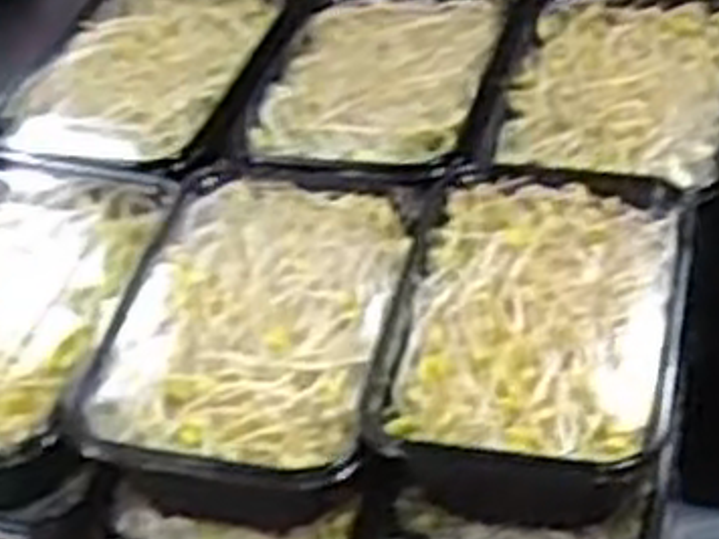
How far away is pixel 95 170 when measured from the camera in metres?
0.74

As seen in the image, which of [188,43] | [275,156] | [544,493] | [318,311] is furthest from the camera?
[188,43]

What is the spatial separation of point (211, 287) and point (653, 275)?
19.4 centimetres

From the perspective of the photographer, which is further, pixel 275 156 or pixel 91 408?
pixel 275 156

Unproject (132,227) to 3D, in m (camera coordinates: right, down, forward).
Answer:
(-0.108, -0.020, 0.723)

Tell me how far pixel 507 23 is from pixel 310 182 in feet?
0.57

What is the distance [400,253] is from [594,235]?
88mm

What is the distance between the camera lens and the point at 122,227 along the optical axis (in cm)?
72.6

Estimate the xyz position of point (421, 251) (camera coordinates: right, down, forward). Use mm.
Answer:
(28, -8, 675)

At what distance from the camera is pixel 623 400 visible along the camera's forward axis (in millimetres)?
593

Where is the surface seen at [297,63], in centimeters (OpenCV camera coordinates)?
(-3.4, -11.3, 82.3)

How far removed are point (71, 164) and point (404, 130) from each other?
0.17m

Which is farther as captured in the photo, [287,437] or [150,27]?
[150,27]

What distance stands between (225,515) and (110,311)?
0.344 ft

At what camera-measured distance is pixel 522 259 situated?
65.9cm

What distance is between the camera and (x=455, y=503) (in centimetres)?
62.8

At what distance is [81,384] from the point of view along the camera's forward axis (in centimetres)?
64.2

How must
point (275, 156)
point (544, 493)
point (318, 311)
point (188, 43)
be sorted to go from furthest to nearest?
point (188, 43) > point (275, 156) > point (318, 311) > point (544, 493)

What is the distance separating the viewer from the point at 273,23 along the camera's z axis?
0.85 meters

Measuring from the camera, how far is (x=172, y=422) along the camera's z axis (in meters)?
0.61

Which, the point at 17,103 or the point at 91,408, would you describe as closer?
the point at 91,408

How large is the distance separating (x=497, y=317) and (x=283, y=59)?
25.6 centimetres

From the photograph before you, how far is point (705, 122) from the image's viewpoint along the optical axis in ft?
2.42
